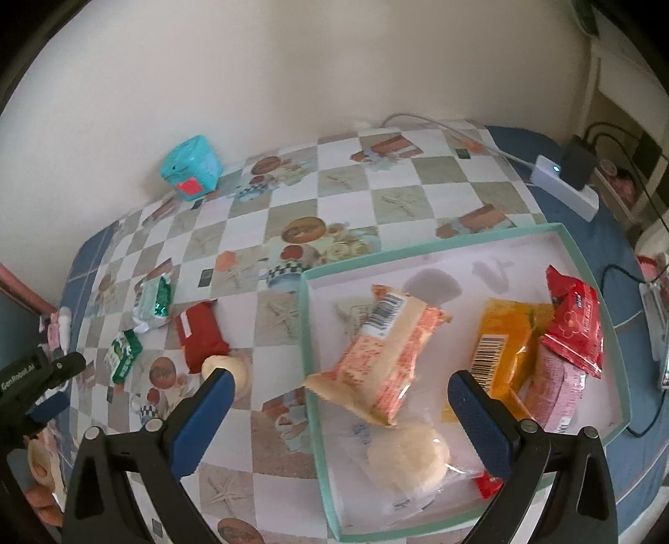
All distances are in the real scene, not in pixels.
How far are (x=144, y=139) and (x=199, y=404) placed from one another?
0.51 metres

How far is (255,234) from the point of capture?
1.001 ft

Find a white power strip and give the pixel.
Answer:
(564,188)

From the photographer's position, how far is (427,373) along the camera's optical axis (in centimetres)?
19.7

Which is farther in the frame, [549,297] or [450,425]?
[549,297]

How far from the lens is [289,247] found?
28.5cm

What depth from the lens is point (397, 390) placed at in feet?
0.48

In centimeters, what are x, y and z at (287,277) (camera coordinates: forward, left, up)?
(26.8, 5.5, 1.8)

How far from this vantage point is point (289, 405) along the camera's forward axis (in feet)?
0.68

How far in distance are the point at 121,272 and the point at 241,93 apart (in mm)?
377

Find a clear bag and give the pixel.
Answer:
(407, 460)

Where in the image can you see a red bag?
[577, 322]

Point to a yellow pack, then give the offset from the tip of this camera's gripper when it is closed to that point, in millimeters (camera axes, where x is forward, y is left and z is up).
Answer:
(506,347), offset (19, -115, 0)

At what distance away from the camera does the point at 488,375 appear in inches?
5.80

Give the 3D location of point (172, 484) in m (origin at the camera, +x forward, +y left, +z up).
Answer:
(0.040, 0.041, -0.046)

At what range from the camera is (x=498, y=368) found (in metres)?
0.14

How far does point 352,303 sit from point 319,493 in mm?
173

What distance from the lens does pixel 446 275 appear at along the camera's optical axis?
23.2 cm

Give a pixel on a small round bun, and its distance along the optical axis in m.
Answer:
[240, 376], 0.216 m

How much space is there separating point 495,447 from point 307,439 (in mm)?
169

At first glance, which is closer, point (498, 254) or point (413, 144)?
point (498, 254)

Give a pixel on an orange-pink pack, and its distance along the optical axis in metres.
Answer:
[384, 355], 0.152 metres

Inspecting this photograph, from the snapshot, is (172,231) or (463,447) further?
(172,231)
